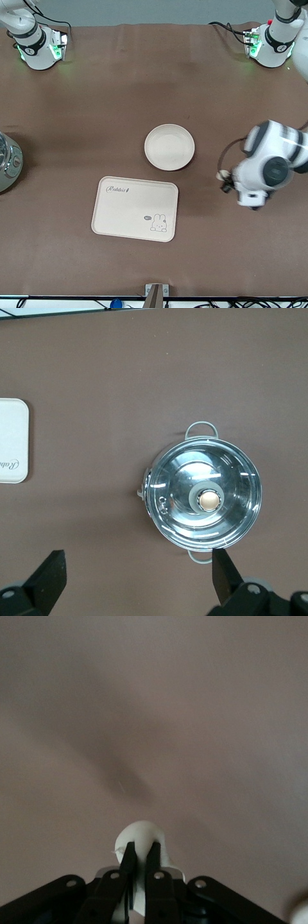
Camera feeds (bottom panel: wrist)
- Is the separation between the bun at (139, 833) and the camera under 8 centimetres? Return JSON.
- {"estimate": false}
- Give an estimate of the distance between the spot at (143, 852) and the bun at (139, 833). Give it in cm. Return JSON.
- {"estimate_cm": 1.6}
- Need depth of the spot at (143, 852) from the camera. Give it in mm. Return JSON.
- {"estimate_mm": 148}
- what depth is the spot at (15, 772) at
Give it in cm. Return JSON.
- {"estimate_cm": 25.7}
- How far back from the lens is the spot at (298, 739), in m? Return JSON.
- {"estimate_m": 0.205}
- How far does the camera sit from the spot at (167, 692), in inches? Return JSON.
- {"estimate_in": 8.2}
